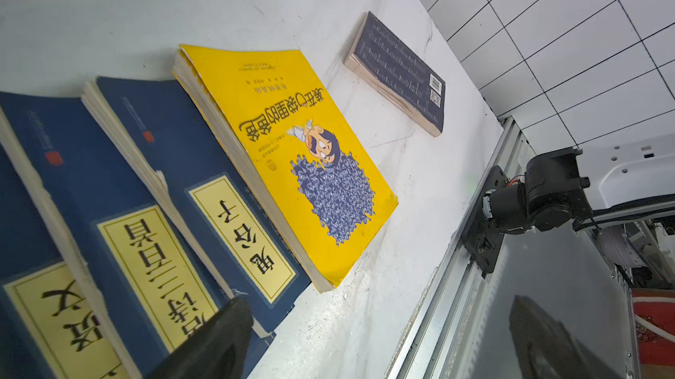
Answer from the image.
- Say the depth of the dark book at 384,62. I need it in inches.
- 15.9 inches.
- Pick the farther one: the yellow book at 289,141 or the navy book at 215,205.
- The yellow book.
- longest dimension the yellow book at 289,141
I need it in inches.
- 8.0 inches.
